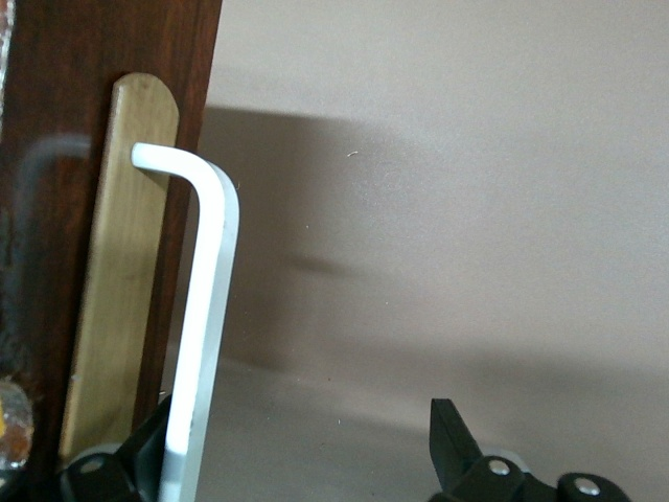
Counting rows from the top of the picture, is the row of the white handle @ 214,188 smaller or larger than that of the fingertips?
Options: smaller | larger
smaller
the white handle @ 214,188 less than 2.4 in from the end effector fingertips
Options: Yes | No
No
